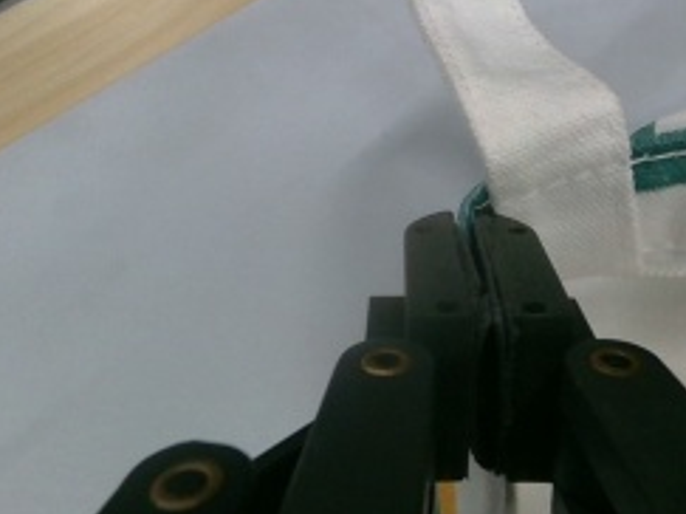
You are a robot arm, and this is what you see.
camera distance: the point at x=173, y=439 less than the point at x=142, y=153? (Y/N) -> Y
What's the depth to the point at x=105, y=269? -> 21.6 centimetres
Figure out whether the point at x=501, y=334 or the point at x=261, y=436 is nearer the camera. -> the point at x=501, y=334
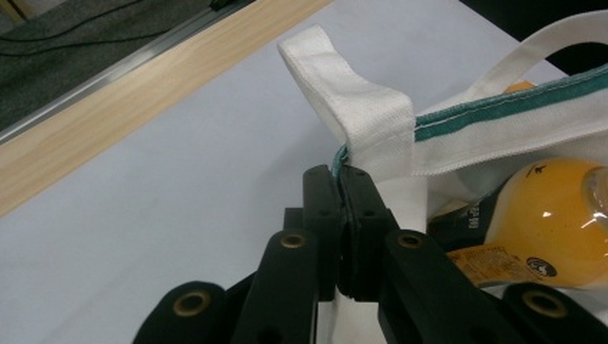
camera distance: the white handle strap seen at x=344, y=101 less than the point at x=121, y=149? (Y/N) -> Y
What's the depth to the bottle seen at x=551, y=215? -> 12.9 centimetres
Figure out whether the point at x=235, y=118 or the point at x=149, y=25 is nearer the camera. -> the point at x=235, y=118
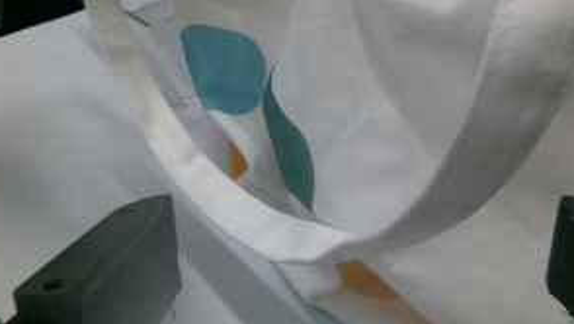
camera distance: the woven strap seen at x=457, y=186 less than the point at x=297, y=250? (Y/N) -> Y
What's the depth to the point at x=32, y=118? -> 42.4 centimetres
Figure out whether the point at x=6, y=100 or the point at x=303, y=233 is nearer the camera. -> the point at x=303, y=233
